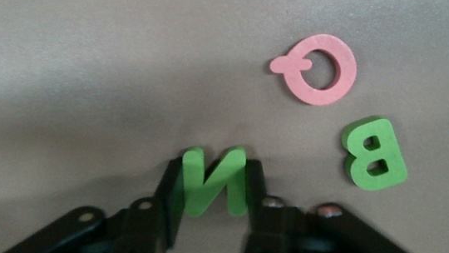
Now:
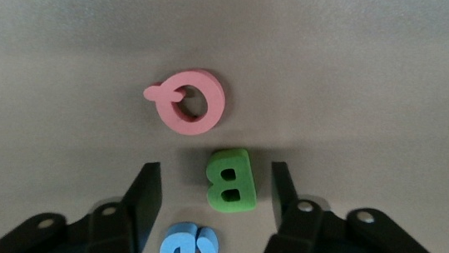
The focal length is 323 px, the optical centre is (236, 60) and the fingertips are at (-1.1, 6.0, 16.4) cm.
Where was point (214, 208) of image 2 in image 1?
[360, 186]
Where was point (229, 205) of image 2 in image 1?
[378, 179]
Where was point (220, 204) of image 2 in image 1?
[367, 180]
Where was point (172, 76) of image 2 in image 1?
[299, 43]
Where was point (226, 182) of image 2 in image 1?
[370, 152]
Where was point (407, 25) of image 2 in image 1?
out of view
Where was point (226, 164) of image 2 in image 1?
[368, 131]
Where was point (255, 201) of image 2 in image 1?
[405, 171]
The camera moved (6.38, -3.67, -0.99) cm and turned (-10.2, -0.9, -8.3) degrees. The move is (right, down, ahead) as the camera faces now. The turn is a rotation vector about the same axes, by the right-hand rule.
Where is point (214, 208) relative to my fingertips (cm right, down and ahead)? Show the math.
In image 1: (360, 186)
Lens distortion: small
Without the rotation = (360, 186) rotated by (10.2, 0.9, 8.3) degrees = (344, 140)
Parallax in x = 344 - 214 = 130 px
Pixels from centre = 344 - 236 = 108 px
Depth = (focal length * move right - pixels from centre * move ahead) / parallax = (323 * 6.38 - 108 * (-0.99)) / 130 = (2060.74 - (-106.92)) / 130 = 2167.66 / 130 = 16.7 cm
Right of the camera = (x - centre x) * depth / focal length = (214 - 236) * 16.7 / 323 = -1.1 cm
Down from the camera = (y - centre y) * depth / focal length = (208 - 60) * 16.7 / 323 = 7.7 cm
Offset = (right, down, depth) - fingertips = (-1.1, 7.7, 16.7) - (-1.1, 6.0, 16.4) = (0.0, 1.7, 0.3) cm
Between the fingers? maybe
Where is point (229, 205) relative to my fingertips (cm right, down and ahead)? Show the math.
In image 1: (378, 179)
Lens distortion: small
Without the rotation = (378, 179) rotated by (10.2, 0.9, 8.3) degrees = (363, 136)
Parallax in x = 363 - 229 = 134 px
Pixels from centre = 363 - 236 = 127 px
Depth = (focal length * move right - pixels from centre * move ahead) / parallax = (323 * 6.38 - 127 * (-0.99)) / 134 = (2060.74 - (-125.73)) / 134 = 2186.47 / 134 = 16.3 cm
Right of the camera = (x - centre x) * depth / focal length = (229 - 236) * 16.3 / 323 = -0.4 cm
Down from the camera = (y - centre y) * depth / focal length = (205 - 60) * 16.3 / 323 = 7.3 cm
Offset = (right, down, depth) - fingertips = (-0.4, 7.3, 16.3) - (-1.1, 6.0, 16.4) = (0.7, 1.3, -0.1) cm
Between the fingers? maybe
